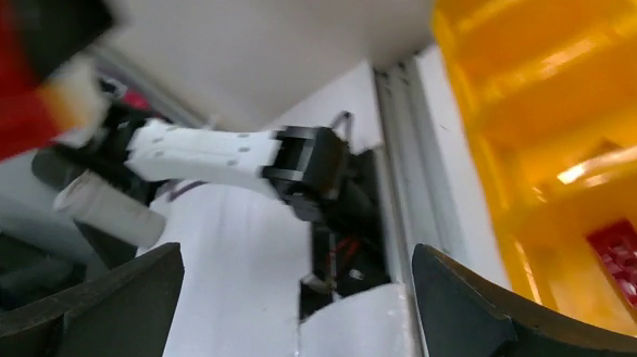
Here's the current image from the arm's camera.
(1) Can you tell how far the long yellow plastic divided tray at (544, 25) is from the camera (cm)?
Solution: 46 centimeters
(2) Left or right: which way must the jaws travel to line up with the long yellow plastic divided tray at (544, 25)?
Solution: right
